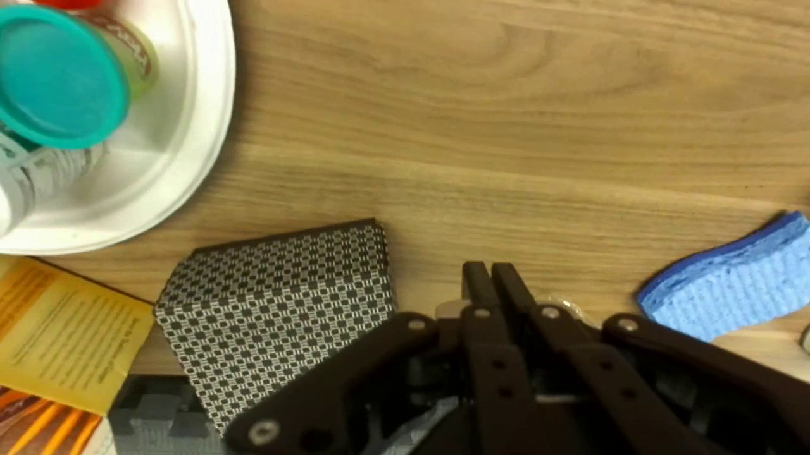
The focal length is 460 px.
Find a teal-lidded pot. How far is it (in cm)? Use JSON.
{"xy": [61, 79], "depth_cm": 17.1}
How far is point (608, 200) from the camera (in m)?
0.289
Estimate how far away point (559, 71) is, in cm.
24.7
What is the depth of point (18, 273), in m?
0.247
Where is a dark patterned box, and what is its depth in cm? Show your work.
Location: (285, 303)
Edge pixels: (179, 362), (378, 224)
Size in the image = sqrt((378 - 179)^2 + (362 - 224)^2) = 242 px
Real size ≈ 12.4 cm
Depth = focal length * real size / size in the image = 460 * 12.4 / 242 = 23.6 cm
